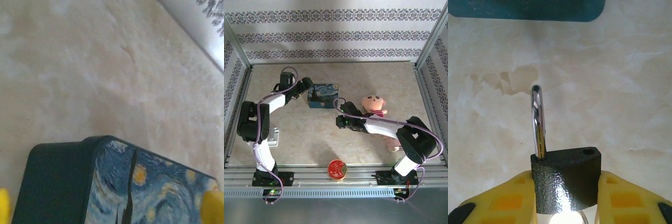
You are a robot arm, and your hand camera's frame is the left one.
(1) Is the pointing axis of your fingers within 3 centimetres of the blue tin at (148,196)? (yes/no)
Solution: no
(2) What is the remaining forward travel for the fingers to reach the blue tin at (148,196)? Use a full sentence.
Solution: The remaining forward travel before the fingers are even with the blue tin at (148,196) is 3.8 centimetres.
